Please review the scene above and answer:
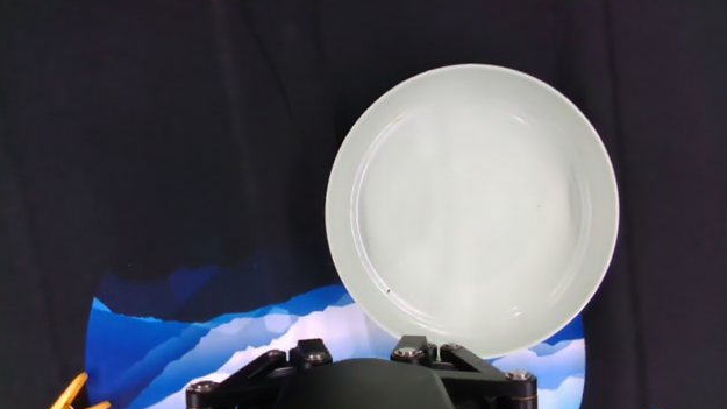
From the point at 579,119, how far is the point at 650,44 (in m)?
0.088

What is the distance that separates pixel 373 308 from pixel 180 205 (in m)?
0.156

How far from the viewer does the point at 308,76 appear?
0.378m

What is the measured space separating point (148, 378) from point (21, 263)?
12.1 centimetres

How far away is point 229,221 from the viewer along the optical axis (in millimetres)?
379

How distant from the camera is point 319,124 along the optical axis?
0.379 m

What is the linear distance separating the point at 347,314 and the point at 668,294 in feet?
0.778

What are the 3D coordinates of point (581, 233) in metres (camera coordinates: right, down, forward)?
(0.154, 0.021, 0.372)

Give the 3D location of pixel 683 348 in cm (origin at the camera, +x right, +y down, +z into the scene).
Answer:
(23.7, 10.7, 38.8)

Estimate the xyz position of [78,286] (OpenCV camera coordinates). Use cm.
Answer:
(-20.4, 5.8, 37.7)

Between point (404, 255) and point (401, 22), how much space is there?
0.547 feet

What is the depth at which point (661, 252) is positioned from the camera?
38.6 cm

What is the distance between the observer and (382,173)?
0.375 m

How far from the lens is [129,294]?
378 millimetres

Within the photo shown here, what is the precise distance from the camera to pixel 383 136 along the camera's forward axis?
368mm

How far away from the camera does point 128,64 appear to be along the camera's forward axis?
375 mm

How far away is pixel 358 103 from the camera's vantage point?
1.244 ft

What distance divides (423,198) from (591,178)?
0.116 m
